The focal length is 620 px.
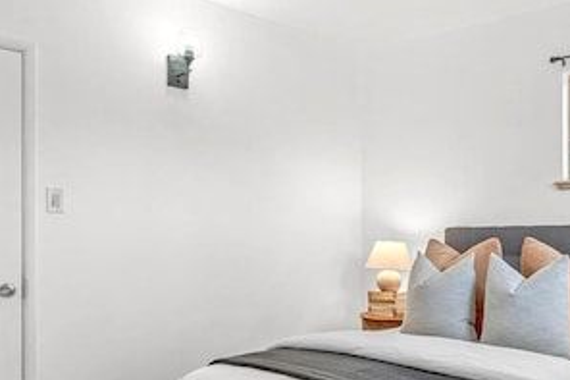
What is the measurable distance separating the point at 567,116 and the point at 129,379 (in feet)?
9.43

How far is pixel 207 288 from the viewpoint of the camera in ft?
12.3

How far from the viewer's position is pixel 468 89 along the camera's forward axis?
400cm

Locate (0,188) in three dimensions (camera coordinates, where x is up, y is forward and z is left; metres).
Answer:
(0.00, 3.08, 1.29)

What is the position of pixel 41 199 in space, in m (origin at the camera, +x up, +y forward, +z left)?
(-0.06, 3.16, 1.14)

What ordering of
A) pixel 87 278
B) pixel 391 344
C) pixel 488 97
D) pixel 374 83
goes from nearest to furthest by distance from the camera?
pixel 391 344 → pixel 87 278 → pixel 488 97 → pixel 374 83

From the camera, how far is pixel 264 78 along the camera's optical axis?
13.5 feet

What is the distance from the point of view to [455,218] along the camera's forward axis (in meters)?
4.00

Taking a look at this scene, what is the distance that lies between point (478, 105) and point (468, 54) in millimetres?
348

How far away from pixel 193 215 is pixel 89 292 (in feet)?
2.38

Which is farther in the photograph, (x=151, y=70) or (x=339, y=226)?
(x=339, y=226)

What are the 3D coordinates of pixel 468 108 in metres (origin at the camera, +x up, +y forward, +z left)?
(0.53, 4.00, -1.21)

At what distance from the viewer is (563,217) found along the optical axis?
11.3 ft

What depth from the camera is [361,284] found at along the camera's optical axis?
4617 mm

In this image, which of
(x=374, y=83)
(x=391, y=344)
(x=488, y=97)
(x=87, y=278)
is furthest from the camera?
(x=374, y=83)

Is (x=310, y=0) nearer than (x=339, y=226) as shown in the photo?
Yes

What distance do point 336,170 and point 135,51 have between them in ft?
5.36

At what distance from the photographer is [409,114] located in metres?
4.37

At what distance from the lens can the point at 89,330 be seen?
3.26m

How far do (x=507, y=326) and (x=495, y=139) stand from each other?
1684 millimetres

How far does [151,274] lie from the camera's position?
11.5 ft

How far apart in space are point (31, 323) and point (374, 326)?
6.47ft

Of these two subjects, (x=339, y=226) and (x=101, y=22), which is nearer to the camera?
(x=101, y=22)
